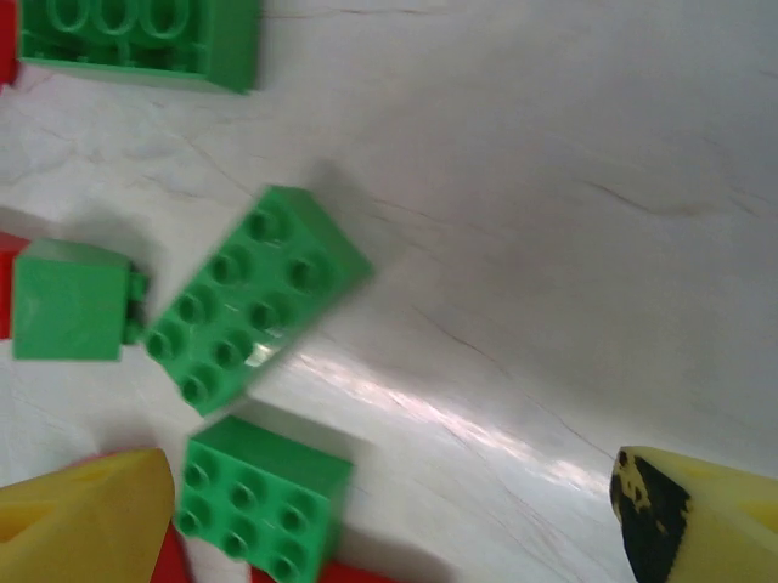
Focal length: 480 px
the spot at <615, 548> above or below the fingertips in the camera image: Below.
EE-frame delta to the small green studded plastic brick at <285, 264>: Left 2.6 centimeters, up 2.7 centimeters, forward 4.1 centimeters.
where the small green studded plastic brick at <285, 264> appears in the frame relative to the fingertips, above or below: Above.
